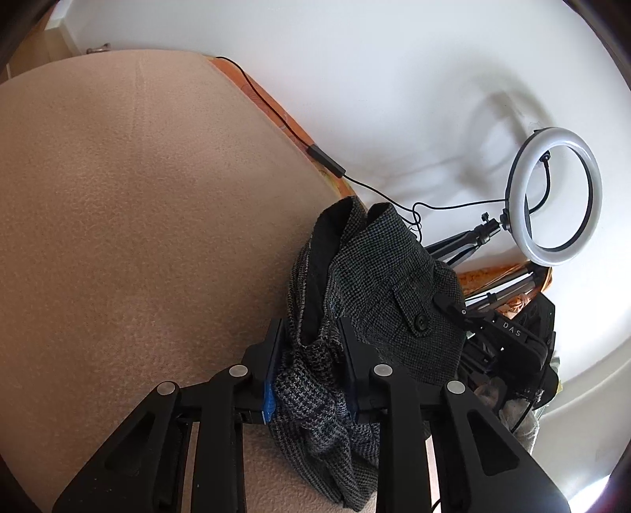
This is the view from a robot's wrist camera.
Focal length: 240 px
(1) Which is further off, the spot at (143,259) or the spot at (445,375)? Reply in plain English.
Solution: Of the spot at (143,259) and the spot at (445,375), the more remote from the camera is the spot at (445,375).
(2) What's the camera depth reading for the beige blanket near (138,217)? A rough figure will do. Reply in plain English.
Solution: Relative to the camera, the beige blanket near (138,217) sits at a depth of 0.11 m.
